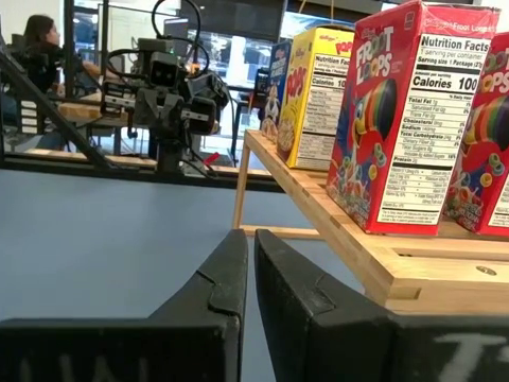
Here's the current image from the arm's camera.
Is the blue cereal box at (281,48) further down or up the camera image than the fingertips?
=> up
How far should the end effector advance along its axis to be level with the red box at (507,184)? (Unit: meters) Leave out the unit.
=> 0.092
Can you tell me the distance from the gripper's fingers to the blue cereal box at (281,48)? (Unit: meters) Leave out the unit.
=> 0.357
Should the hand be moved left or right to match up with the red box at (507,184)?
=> right
